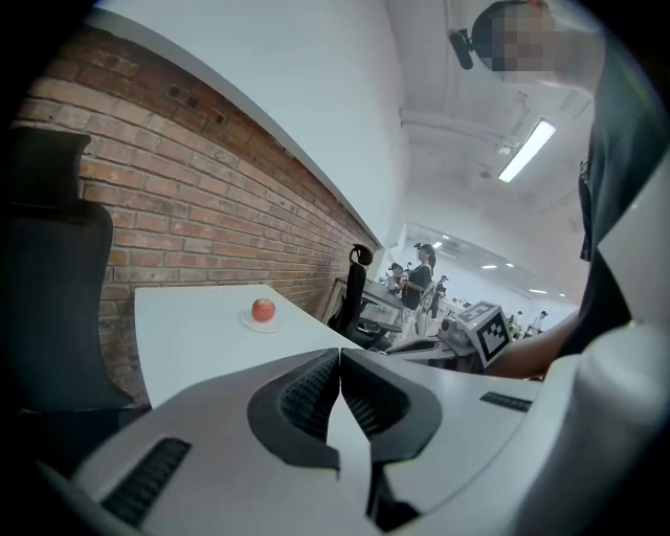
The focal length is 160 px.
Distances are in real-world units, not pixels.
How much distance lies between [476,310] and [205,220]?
81.8 cm

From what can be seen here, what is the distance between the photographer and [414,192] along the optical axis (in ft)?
9.562

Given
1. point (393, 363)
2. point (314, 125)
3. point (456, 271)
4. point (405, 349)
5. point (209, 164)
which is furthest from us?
point (456, 271)

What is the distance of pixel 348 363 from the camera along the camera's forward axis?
0.313 ft

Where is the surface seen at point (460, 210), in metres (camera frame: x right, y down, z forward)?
(2.407, -1.211, 2.587)

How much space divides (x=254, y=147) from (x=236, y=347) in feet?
2.452

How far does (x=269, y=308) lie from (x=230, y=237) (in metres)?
0.378

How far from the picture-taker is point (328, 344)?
538 mm

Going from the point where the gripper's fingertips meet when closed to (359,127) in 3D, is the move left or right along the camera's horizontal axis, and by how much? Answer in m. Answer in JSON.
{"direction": "right", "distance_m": 0.131}

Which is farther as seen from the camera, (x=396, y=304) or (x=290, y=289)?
(x=396, y=304)

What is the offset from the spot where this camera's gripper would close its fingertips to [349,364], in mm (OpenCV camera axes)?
(-1, 8, -15)

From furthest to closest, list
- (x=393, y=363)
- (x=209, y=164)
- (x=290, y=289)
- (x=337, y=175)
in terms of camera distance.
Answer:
(x=290, y=289) → (x=337, y=175) → (x=209, y=164) → (x=393, y=363)

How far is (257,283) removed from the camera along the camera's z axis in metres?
0.837

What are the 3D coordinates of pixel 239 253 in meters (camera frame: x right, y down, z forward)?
(-0.472, -0.084, 0.674)

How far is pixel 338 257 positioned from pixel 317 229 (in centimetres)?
57.9

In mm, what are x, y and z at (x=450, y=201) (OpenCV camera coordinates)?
(2239, -1411, 2640)

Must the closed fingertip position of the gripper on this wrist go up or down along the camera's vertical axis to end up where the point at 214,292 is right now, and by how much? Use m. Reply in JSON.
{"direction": "down", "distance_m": 0.032}

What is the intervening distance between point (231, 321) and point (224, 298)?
152mm

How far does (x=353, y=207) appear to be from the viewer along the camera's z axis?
1.252 metres

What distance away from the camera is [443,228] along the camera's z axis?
2.755 meters

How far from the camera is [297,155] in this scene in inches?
25.40

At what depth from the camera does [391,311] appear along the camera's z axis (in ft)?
5.458

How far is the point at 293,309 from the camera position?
27.48 inches

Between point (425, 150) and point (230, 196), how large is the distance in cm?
292.3

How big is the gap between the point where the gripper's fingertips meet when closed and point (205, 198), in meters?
0.686

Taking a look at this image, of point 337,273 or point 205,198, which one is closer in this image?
point 205,198

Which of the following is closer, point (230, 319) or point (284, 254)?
point (230, 319)
